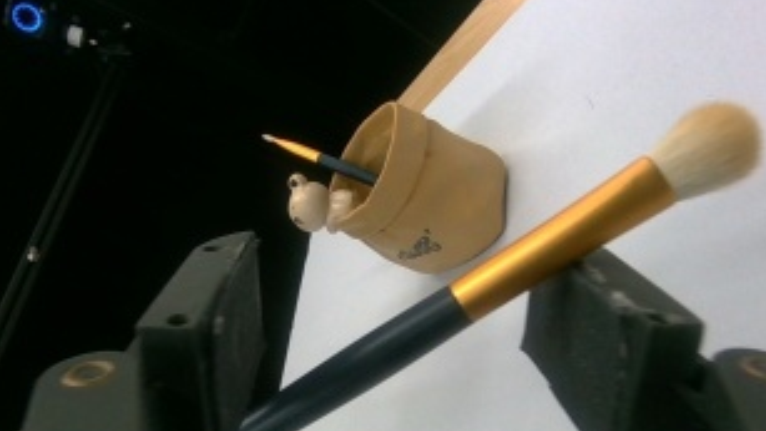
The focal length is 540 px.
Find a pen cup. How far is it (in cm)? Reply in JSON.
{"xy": [425, 217], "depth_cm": 27.4}
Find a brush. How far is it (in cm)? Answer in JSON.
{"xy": [704, 158], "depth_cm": 8.9}
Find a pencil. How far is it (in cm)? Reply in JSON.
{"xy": [333, 163], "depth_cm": 31.7}
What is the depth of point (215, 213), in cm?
132.4
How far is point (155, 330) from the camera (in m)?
0.071
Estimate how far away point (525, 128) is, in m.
0.300
